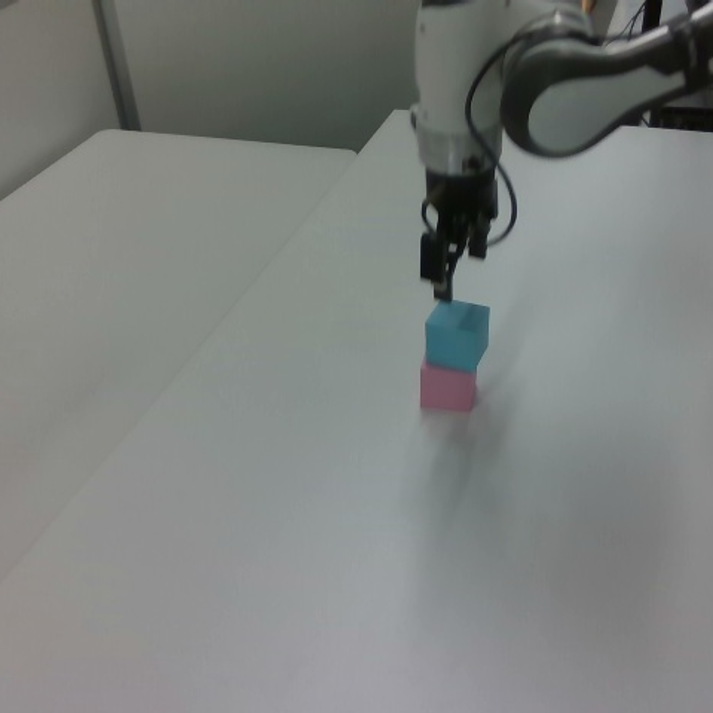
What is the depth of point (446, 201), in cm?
96.6
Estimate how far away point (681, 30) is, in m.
0.756
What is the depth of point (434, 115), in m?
0.899
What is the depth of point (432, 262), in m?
0.986
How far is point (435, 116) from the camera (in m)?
0.898
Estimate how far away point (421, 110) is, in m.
0.915
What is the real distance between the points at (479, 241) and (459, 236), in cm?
9.1
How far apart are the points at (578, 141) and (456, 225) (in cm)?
20.8
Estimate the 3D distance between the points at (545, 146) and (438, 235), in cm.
18.8
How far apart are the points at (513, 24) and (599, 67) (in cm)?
11.6
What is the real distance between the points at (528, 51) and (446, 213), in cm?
21.2
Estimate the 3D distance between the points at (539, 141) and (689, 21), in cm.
15.3
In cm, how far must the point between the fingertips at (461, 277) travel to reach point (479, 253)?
4.4
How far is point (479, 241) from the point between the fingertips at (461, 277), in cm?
5.0
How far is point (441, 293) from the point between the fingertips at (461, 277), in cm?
5.9
